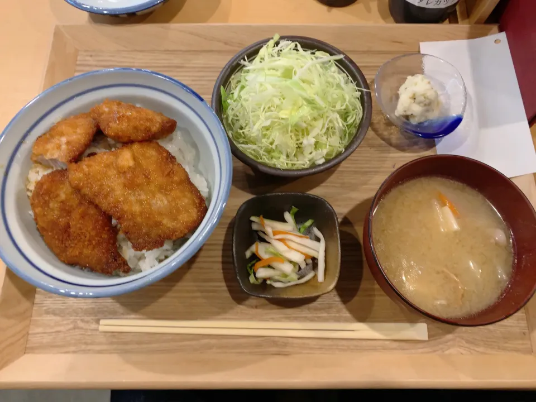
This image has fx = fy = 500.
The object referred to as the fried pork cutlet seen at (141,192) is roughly 8.4 centimetres long.
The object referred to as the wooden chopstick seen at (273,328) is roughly 22.4 centimetres long.
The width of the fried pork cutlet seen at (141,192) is 5.8 centimetres.
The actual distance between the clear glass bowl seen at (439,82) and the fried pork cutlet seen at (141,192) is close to 25.6 centimetres.
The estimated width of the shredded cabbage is 10.3 centimetres.
